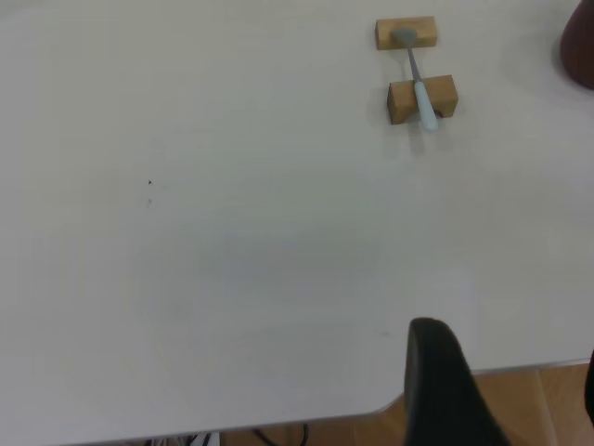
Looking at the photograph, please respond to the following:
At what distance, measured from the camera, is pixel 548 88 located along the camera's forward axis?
57.2cm

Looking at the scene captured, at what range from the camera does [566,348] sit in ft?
1.52

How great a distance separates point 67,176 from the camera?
1.797 ft

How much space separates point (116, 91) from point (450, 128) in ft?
1.11

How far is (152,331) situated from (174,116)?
0.718 ft

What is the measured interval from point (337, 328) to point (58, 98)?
36.9 cm

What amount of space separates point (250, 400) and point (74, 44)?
1.388 ft

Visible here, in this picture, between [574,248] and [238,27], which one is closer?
[574,248]

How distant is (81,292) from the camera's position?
499mm

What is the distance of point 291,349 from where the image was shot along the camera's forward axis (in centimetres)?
47.2

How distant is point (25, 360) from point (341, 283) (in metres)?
0.27

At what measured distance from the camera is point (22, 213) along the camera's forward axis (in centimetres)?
53.3

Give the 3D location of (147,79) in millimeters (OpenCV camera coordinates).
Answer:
(-162, -156, 593)

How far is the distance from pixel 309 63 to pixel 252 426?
0.36 metres

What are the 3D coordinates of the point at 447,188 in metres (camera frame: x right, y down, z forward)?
(0.134, -0.039, 0.529)

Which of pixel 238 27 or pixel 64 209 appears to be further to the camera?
pixel 238 27

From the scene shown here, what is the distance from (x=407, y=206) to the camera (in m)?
0.52

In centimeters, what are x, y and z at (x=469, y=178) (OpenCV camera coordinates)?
(15.5, -4.8, 53.3)

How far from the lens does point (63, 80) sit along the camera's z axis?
596 mm

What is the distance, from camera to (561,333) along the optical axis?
0.47 metres

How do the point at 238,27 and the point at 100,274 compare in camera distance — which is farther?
the point at 238,27
